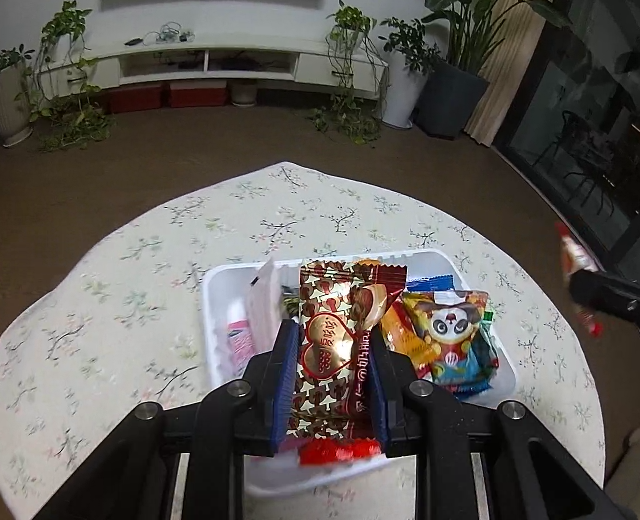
(1) I'd like to know which is nearer the camera: pixel column 218, row 200 or pixel column 346, row 142.
Solution: Pixel column 218, row 200.
(2) What's the depth of pixel column 228, row 132 in this frame? No need to be exact.
Solution: 5 feet.
(3) Estimate depth: pixel column 229, row 302. No need to be exact.
Solution: 1 foot.
(4) I want the one farther from the camera, pixel column 396, row 491 or pixel column 384, row 72.
Solution: Pixel column 384, row 72.
(5) Estimate the distance between the camera and pixel column 437, row 69. No need to be exact.
Solution: 5 feet.
(6) Checking: how far is pixel column 346, row 142 from pixel column 384, row 72? No need to be exact.
Solution: 2 feet.
